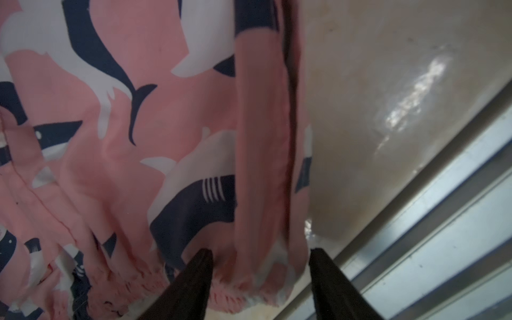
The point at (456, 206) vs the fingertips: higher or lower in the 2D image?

higher

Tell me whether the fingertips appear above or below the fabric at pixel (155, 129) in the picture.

below

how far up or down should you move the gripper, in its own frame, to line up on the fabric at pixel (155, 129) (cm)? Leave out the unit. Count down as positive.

-5.2

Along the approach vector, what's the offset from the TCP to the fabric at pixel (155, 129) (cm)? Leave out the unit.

4.7

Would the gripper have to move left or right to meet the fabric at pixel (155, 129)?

left

